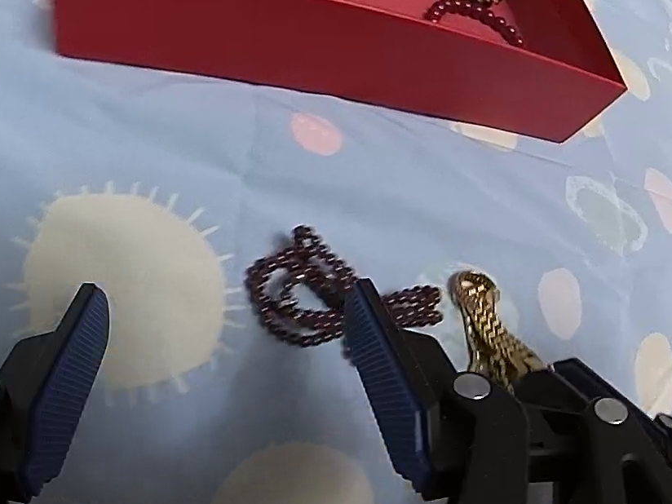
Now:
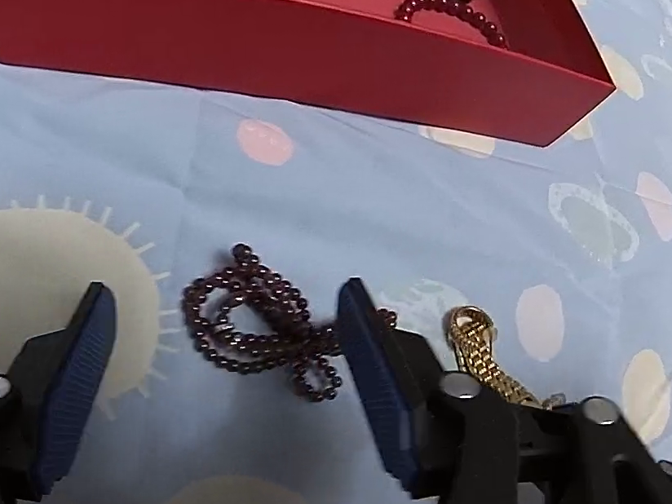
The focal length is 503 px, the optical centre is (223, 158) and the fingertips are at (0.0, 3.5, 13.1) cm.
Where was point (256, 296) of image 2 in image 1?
[313, 275]
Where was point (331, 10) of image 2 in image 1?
[368, 10]
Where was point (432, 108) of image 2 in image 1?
[461, 105]
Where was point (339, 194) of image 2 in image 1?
[383, 182]
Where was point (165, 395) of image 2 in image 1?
[232, 367]
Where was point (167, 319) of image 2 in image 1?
[232, 297]
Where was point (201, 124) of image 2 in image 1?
[257, 116]
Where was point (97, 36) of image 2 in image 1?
[161, 31]
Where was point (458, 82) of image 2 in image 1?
[484, 81]
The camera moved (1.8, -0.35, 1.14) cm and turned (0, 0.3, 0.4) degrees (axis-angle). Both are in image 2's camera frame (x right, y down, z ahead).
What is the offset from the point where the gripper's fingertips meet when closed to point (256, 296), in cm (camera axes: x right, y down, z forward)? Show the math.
Match in image 1: (313, 275)
Lens distortion: small
With the camera's turn undone = (313, 275) rotated by (0, -0.3, -0.4) degrees = (311, 274)
Parallax in x = 311 - 256 = 55 px
Pixels from centre = 311 - 223 = 88 px
Depth = (focal length * move right - pixels from centre * move ahead) / parallax = (503 * 1.8 - 88 * 1.14) / 55 = (905.4 - 100.32) / 55 = 805.08 / 55 = 14.6 cm
Right of the camera = (x - centre x) * depth / focal length = (256 - 223) * 14.6 / 503 = 1.0 cm
Down from the camera = (y - centre y) * depth / focal length = (296 - 158) * 14.6 / 503 = 4.0 cm
From the fingertips = (right, down, depth) - fingertips = (1.0, 4.0, 14.6) - (0.0, 3.5, 13.1) = (1.0, 0.5, 1.5) cm
Would closing now pinch that exact spot? maybe
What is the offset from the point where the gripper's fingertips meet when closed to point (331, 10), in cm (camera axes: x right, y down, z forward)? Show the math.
Match in image 1: (368, 10)
Lens distortion: too large to triangulate
Depth by eye ≈ 13.8 cm
Right of the camera ≈ 3.1 cm
Down from the camera ≈ -4.3 cm
From the fingertips = (right, down, depth) - fingertips = (3.1, -4.3, 13.8) - (0.0, 3.5, 13.1) = (3.1, -7.8, 0.7) cm
Would closing now pinch that exact spot? no
